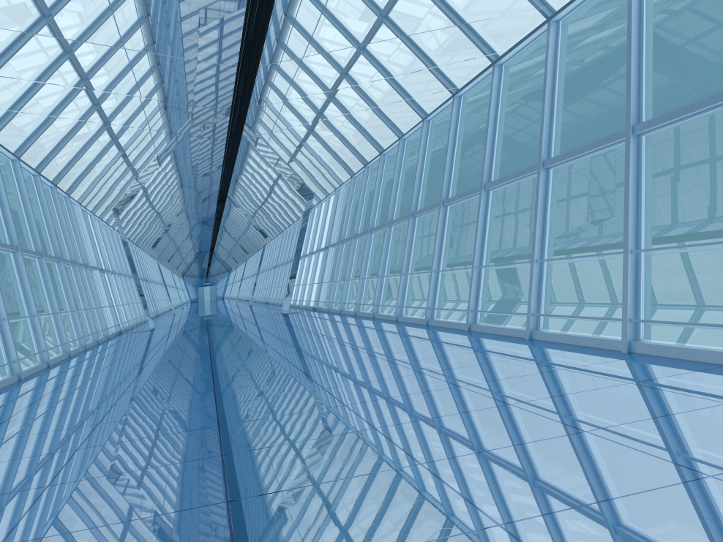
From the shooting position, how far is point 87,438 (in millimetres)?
5528

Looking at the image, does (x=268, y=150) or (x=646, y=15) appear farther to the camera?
(x=646, y=15)

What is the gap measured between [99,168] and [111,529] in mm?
13125

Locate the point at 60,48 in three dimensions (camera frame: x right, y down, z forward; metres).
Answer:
(-3.63, -2.57, 7.02)

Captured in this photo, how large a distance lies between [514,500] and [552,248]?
3562cm

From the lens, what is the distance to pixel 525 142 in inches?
1505

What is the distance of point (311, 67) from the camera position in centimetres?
787

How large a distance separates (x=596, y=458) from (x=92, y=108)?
8.84 m

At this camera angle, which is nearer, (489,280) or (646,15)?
(489,280)

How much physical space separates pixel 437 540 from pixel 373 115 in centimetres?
1043

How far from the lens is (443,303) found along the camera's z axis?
30.5 metres

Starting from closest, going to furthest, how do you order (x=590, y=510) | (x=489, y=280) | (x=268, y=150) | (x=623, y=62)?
(x=590, y=510), (x=268, y=150), (x=489, y=280), (x=623, y=62)

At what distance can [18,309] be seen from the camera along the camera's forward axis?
23376mm

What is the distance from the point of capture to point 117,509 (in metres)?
3.63

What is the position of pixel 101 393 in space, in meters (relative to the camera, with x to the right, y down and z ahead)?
(-3.09, 1.37, 8.16)

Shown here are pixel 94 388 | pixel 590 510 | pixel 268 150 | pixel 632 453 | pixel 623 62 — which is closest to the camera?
pixel 590 510

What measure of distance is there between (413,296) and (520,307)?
749 centimetres

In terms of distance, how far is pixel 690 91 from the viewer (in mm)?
45637

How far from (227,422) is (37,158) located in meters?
11.4

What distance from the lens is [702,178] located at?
4497 centimetres

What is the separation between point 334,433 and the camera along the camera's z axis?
15.5ft

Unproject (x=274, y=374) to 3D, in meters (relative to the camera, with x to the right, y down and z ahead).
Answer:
(-1.03, 1.15, 8.00)

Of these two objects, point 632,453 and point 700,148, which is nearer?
point 632,453
